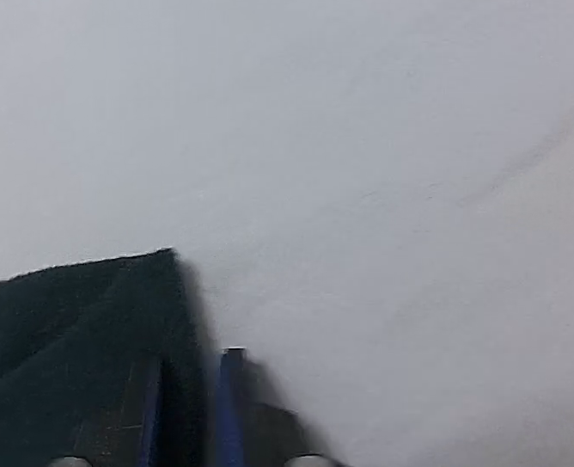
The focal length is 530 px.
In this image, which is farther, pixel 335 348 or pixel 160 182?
pixel 160 182

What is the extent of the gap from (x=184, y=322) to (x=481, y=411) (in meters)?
0.08

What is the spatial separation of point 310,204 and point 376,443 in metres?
0.07

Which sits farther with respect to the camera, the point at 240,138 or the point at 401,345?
the point at 240,138

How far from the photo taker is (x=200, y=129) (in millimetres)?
184

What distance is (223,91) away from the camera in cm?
18.7

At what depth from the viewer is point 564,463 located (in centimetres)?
9.6

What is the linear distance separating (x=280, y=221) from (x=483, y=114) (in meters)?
0.07

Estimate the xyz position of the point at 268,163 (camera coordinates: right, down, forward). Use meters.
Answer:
(-0.005, -0.022, 0.164)

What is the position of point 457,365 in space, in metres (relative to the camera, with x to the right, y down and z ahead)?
(0.040, 0.030, 0.116)

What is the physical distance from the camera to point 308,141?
16.2 centimetres

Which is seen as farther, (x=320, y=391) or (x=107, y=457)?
(x=320, y=391)

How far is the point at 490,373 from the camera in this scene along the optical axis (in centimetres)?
11.2

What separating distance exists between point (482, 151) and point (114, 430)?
11.3 centimetres

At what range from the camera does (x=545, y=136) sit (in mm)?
130

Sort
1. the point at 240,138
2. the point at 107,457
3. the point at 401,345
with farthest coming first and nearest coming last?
the point at 240,138 → the point at 401,345 → the point at 107,457

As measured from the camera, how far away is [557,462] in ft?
0.32

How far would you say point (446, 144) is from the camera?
0.465 feet

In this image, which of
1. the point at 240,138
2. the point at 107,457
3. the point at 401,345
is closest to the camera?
the point at 107,457

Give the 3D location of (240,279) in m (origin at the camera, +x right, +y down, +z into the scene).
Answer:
(-0.013, 0.013, 0.150)

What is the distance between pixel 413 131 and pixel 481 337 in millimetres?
62

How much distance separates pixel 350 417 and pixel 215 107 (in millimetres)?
117

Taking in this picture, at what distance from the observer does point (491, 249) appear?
124 mm
